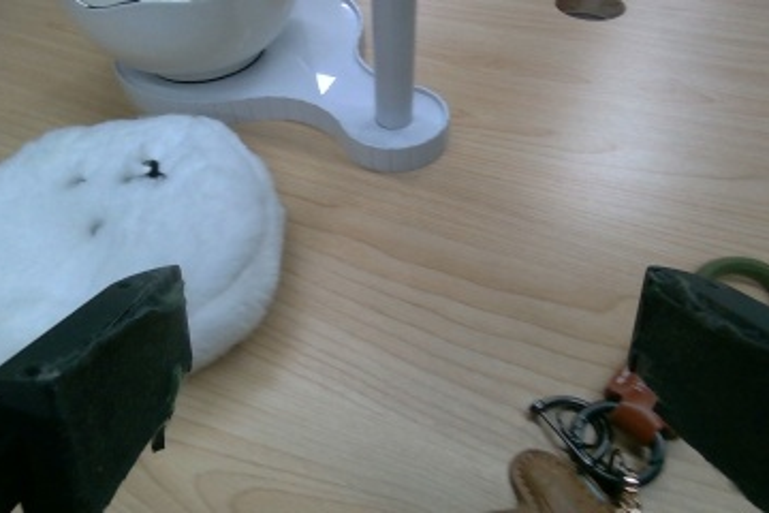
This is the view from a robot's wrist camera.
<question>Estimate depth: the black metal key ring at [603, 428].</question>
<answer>roughly 0.153 metres</answer>
